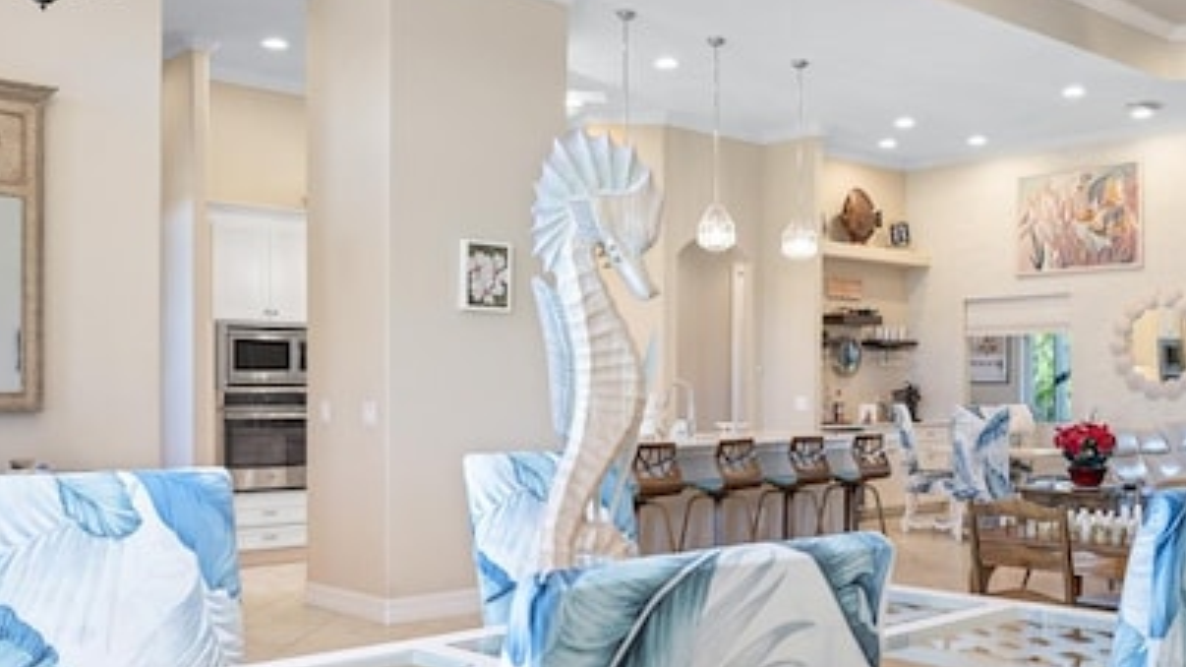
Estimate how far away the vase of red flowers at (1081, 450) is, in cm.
562.1
